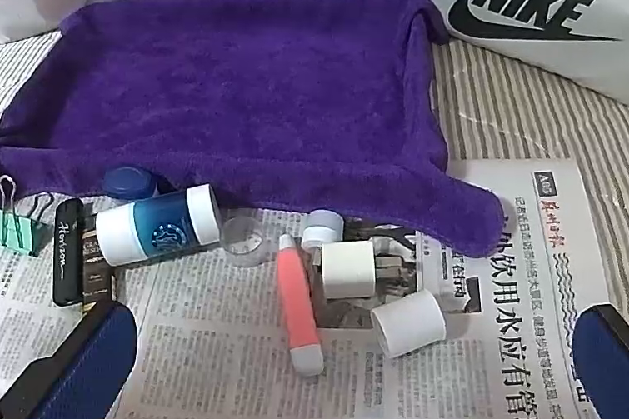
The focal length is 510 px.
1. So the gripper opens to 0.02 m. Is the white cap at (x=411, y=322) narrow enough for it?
no
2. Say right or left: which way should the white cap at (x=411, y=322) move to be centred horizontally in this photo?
left
